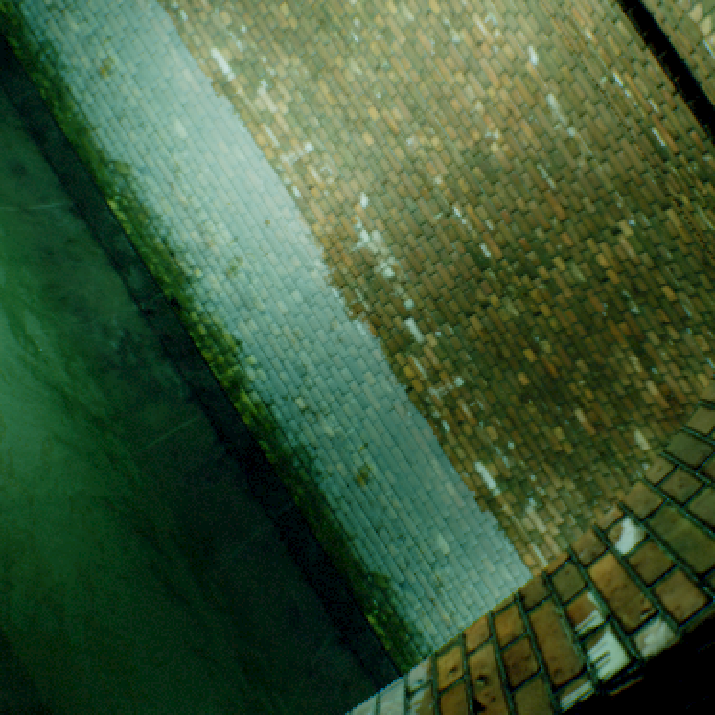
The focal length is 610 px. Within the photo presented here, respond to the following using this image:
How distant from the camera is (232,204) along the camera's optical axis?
246 inches

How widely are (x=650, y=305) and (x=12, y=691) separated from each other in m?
4.94

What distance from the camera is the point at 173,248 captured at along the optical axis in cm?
635

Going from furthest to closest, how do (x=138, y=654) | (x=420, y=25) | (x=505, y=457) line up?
(x=505, y=457) > (x=420, y=25) > (x=138, y=654)

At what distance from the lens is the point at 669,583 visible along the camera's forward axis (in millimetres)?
1313

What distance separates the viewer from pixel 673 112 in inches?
135

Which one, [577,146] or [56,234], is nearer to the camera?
[577,146]

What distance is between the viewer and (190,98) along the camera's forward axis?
6167 mm

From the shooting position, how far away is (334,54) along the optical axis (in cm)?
580

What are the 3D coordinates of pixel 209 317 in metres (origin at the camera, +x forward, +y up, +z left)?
(6.39, 0.45, 1.52)

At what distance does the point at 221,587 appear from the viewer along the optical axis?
18.1ft

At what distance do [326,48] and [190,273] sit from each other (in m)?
2.66

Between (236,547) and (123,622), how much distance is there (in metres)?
1.53

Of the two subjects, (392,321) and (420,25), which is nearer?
(420,25)

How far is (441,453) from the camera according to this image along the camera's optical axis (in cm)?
629

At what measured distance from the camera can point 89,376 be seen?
17.8 feet

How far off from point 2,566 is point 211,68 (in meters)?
4.82

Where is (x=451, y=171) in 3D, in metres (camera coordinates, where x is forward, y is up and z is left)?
(5.66, 1.79, -0.90)

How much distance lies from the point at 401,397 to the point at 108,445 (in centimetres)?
272

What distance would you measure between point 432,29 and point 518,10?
971 mm

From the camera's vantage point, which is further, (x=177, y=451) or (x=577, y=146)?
(x=177, y=451)

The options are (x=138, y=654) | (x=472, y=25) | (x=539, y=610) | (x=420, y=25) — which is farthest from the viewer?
(x=420, y=25)

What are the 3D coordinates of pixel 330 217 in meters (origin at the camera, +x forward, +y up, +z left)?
(6.13, 1.45, 0.27)
